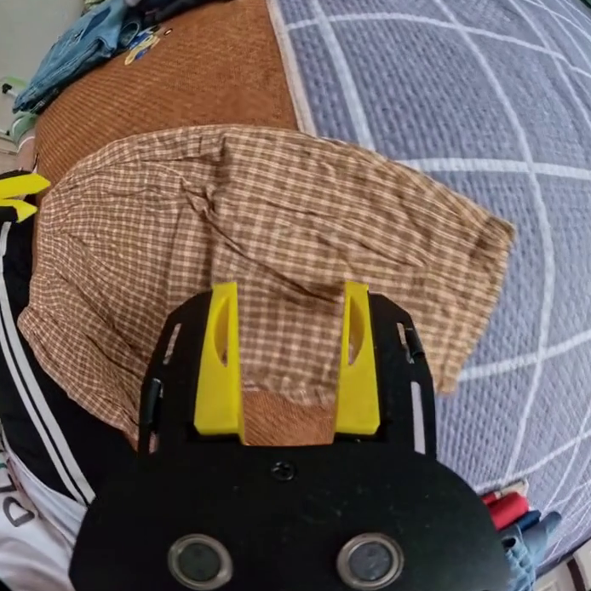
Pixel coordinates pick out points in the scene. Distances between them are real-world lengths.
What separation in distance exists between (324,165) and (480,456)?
35.6 cm

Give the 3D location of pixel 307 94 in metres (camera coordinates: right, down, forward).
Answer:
(0.010, -0.179, 0.168)

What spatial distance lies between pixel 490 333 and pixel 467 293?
0.050m

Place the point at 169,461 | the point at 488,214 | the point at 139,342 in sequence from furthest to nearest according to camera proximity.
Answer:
the point at 139,342
the point at 488,214
the point at 169,461

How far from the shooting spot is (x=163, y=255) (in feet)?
0.688

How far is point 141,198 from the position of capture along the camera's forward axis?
20.3cm

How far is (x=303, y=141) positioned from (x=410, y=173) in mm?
90

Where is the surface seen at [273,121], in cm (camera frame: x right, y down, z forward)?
(-2.0, -15.4, 17.9)

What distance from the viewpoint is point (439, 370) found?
182 millimetres

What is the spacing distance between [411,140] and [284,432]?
300 millimetres

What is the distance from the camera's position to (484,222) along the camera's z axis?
0.516 feet

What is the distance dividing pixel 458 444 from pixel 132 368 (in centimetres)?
38.1

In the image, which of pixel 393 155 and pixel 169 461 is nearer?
pixel 169 461

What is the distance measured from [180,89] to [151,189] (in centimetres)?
12.8

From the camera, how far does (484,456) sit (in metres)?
0.193

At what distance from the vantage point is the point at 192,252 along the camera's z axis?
20.4cm

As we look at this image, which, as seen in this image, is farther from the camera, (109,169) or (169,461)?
(109,169)

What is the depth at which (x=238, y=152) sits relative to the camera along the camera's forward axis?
0.580ft

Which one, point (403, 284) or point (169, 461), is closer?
point (169, 461)

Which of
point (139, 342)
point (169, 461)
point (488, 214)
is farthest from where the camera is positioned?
point (139, 342)

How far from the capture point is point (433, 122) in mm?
151

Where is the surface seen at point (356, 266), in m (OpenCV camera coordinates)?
(0.048, -0.023, 0.183)

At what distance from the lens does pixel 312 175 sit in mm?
175
